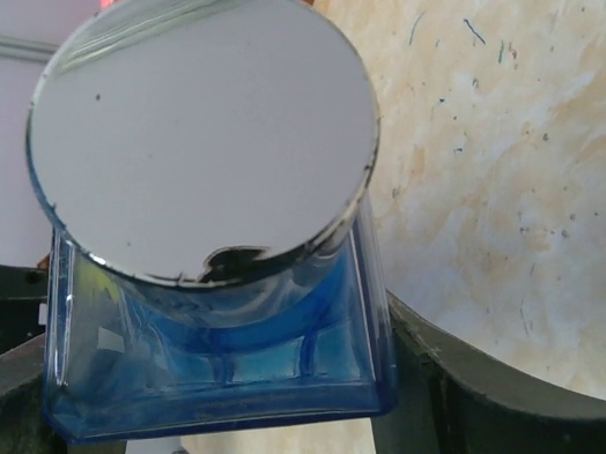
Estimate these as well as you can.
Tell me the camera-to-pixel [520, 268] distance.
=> 23.0 cm
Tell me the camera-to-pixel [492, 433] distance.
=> 6.5 cm
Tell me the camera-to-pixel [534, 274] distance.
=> 22.3 cm
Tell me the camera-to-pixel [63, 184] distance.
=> 6.4 cm
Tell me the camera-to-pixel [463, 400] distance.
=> 7.4 cm
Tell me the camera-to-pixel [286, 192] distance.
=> 6.6 cm
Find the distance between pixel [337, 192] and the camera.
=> 6.6 cm
